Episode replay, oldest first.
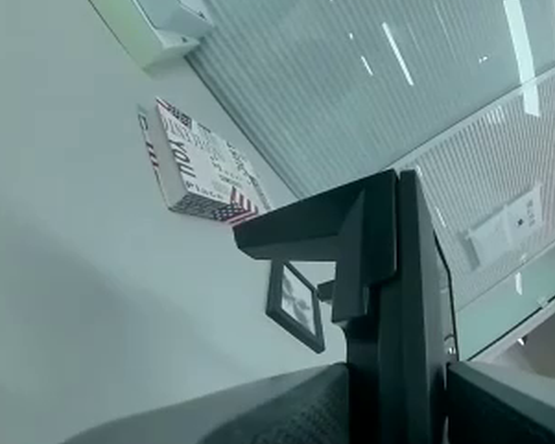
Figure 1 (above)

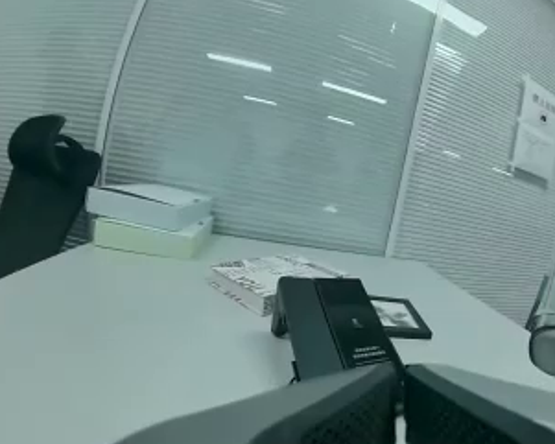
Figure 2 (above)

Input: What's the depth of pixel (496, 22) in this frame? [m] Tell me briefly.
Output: The camera sees pixel (496, 22) at a depth of 0.839 m.
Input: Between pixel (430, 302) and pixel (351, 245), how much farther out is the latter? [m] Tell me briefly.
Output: The range offset of pixel (351, 245) beyond pixel (430, 302) is 0.448 m.
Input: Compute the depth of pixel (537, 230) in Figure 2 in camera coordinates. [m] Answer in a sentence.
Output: Relative to the camera, pixel (537, 230) in Figure 2 sits at a depth of 0.971 m.
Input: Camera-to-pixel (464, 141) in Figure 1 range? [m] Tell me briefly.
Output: Pixel (464, 141) in Figure 1 sits 0.844 m from the camera.
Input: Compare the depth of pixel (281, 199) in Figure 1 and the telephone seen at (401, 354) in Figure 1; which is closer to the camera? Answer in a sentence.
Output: Looking at pixel (281, 199) in Figure 1 and the telephone seen at (401, 354) in Figure 1, what sits nearer the lens is the telephone seen at (401, 354) in Figure 1.
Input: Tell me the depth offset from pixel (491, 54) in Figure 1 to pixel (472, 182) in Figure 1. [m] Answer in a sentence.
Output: The front-to-back separation from pixel (491, 54) in Figure 1 back to pixel (472, 182) in Figure 1 is 0.261 m.
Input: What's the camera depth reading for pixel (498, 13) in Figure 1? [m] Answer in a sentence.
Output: Seen from the camera, pixel (498, 13) in Figure 1 lies at a depth of 0.602 m.
